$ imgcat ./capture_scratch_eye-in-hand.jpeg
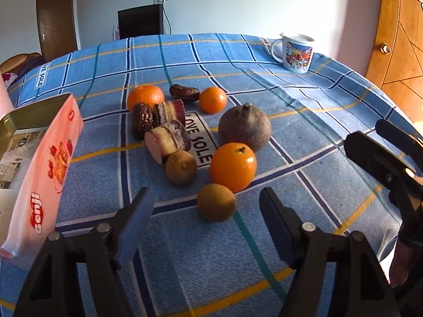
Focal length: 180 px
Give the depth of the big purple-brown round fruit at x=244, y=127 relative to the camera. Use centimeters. 15.1 cm.
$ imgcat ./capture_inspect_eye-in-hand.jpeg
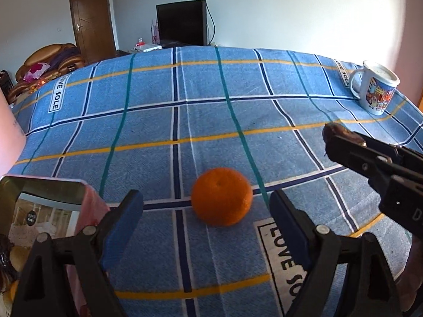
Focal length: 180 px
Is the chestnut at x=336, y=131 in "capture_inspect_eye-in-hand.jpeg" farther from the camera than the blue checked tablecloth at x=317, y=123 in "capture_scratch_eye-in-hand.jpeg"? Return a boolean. False
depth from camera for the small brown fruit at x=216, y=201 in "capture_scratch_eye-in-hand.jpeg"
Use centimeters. 11.4 cm.
